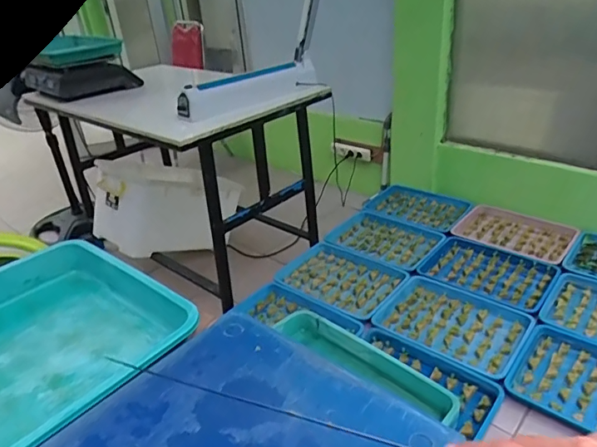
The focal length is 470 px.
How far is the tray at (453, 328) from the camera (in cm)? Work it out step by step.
Edges: (391, 296), (517, 353)
True size ~ 41.7 cm
Size in the image = sqrt((517 - 391)**2 + (353 - 296)**2) = 138 px
Distance = focal length * true size / size in the image = 470 * 41.7 / 138 = 142.0 cm
